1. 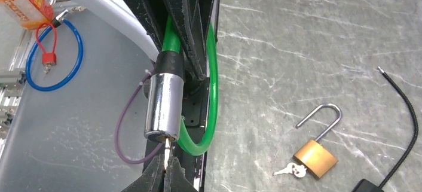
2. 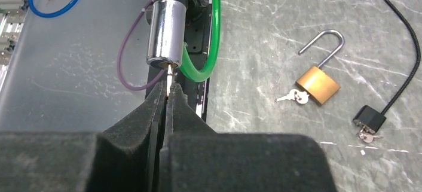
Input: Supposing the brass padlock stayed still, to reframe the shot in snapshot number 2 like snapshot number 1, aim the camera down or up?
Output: up
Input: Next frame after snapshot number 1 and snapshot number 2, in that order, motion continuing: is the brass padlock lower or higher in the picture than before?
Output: higher
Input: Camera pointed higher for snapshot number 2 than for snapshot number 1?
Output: no
